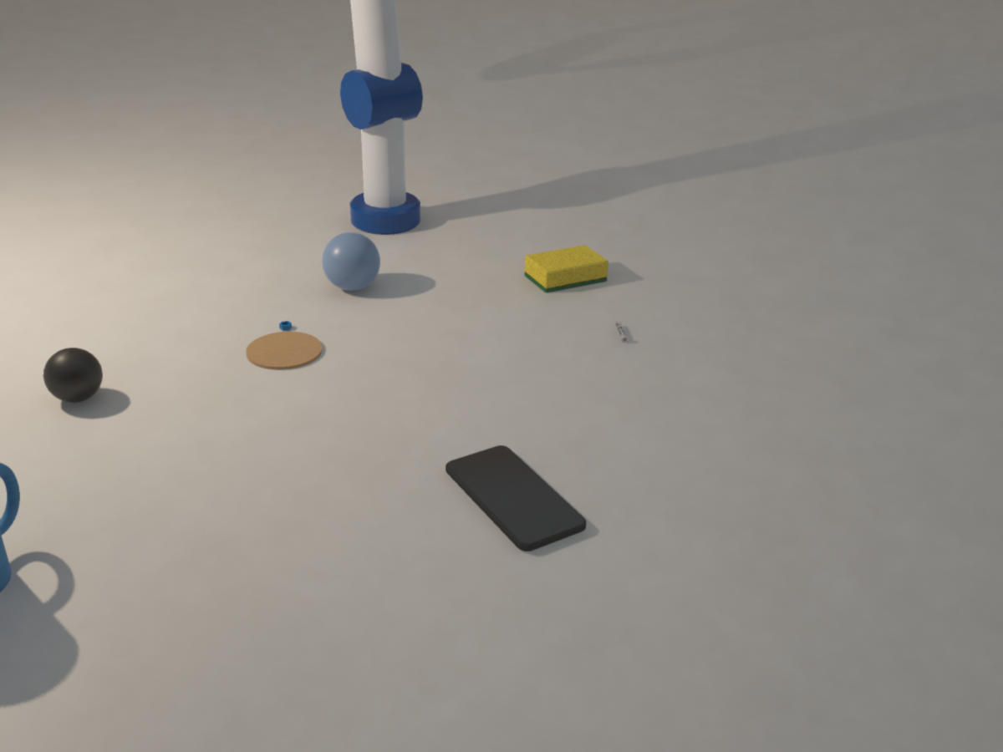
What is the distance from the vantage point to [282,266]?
1.350m

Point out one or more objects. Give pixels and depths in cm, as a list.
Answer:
- sponge (566, 268): 129.6 cm

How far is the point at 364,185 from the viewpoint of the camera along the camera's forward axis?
145.8 centimetres

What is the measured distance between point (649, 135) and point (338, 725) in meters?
1.489

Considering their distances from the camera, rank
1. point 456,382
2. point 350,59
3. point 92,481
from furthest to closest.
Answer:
point 350,59 → point 456,382 → point 92,481

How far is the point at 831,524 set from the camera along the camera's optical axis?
892 millimetres

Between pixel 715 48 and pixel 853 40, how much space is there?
1.448 ft

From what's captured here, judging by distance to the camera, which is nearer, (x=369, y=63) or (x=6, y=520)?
(x=6, y=520)

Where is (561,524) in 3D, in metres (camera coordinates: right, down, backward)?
(0.052, 0.129, -0.869)

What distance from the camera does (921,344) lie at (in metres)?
1.199

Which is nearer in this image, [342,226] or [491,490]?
[491,490]

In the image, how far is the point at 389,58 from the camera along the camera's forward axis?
1.362 metres

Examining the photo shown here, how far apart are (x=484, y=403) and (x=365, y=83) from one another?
54.3 cm

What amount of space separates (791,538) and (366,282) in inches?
25.01

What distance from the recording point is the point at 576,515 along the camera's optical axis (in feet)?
2.887

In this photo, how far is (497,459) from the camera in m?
0.953

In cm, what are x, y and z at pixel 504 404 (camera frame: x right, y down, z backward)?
(0.3, 3.0, -105.5)

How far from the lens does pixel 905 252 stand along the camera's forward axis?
57.08 inches
